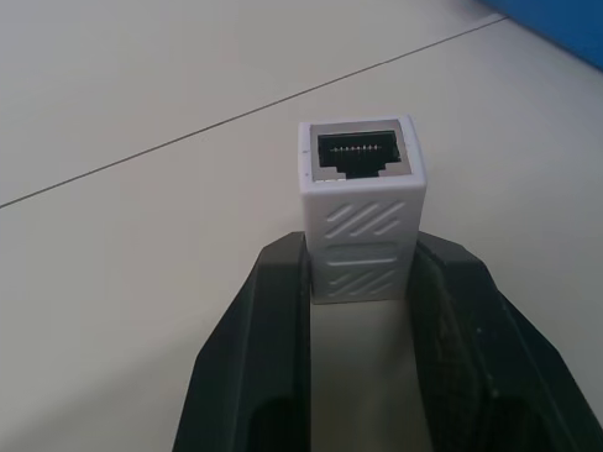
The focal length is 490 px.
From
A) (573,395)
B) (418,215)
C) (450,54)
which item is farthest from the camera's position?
(450,54)

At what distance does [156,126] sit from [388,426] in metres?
0.106

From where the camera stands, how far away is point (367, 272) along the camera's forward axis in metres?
0.092

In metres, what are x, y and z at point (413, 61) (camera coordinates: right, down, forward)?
(0.037, -0.054, 0.156)

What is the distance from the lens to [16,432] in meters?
0.094

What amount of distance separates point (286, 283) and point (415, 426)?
3.6 centimetres

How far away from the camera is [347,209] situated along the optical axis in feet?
0.265

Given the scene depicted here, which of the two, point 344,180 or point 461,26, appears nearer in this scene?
point 344,180

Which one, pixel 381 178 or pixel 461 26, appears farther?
pixel 461 26

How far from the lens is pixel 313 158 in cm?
8.2

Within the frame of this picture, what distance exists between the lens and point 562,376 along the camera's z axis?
2.42 inches

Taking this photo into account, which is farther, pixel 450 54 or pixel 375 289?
pixel 450 54

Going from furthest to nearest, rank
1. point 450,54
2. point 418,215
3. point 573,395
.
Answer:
point 450,54 → point 418,215 → point 573,395

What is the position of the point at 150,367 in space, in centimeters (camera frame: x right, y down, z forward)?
(-3.0, 2.8, 9.8)

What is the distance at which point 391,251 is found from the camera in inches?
3.46

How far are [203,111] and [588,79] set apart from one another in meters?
0.120

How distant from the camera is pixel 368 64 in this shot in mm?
157

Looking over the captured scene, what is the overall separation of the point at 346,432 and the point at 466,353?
0.033 m

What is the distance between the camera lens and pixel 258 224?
0.384 ft

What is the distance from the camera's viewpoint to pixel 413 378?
92 mm

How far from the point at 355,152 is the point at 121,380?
0.208ft

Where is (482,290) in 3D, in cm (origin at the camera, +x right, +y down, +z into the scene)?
(2.6, 0.9, 7.1)

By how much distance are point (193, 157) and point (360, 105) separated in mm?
51
